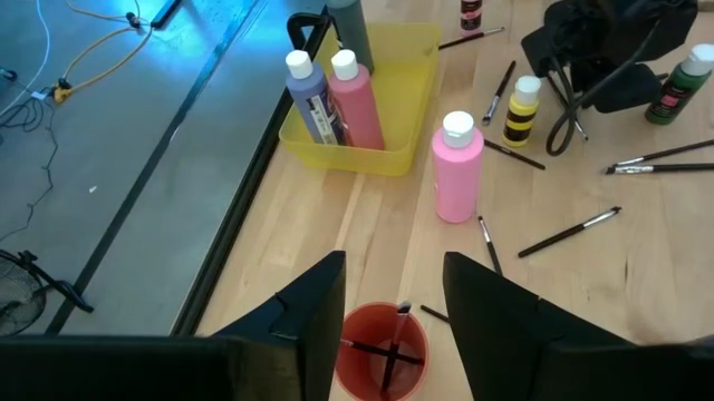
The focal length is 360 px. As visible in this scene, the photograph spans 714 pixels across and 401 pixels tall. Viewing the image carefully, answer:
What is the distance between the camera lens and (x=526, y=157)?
482 millimetres

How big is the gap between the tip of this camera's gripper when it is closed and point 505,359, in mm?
46

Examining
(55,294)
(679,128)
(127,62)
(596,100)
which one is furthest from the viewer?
(127,62)

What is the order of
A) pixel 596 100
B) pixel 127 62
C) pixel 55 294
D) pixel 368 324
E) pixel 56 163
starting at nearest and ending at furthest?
pixel 368 324 → pixel 596 100 → pixel 55 294 → pixel 56 163 → pixel 127 62

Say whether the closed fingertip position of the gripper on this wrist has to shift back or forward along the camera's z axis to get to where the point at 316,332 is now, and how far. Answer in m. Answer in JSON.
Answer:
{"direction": "back", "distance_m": 0.043}

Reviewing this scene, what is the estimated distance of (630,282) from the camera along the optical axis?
38.2cm

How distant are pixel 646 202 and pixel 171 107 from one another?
225.1 centimetres

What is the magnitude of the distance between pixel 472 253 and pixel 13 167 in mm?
2699

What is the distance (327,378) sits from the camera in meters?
0.080

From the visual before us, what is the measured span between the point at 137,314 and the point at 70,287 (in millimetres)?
389

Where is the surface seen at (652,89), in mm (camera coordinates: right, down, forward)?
(311, -123, 381)

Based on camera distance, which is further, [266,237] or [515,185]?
[266,237]

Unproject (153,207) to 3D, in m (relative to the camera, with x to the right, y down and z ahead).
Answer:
(-0.988, 0.016, 1.713)

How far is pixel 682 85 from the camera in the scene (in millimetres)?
414

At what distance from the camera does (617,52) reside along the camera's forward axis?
0.350m

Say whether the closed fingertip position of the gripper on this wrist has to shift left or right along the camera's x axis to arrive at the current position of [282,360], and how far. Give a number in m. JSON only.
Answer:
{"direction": "left", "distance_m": 0.021}

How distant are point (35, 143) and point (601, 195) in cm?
284.3

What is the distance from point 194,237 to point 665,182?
62.90 inches

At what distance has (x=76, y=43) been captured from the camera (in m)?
2.647

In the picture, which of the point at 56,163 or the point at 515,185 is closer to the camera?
the point at 515,185

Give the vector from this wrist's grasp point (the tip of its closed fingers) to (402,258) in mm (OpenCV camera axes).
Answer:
(41, 49, 337)

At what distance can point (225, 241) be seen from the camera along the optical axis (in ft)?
1.628

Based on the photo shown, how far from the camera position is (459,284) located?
9.1cm

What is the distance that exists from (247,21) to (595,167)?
2480mm

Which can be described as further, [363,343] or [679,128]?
[679,128]

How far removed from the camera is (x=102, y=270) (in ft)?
5.209

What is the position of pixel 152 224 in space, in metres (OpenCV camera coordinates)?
(-0.965, 0.094, 1.664)
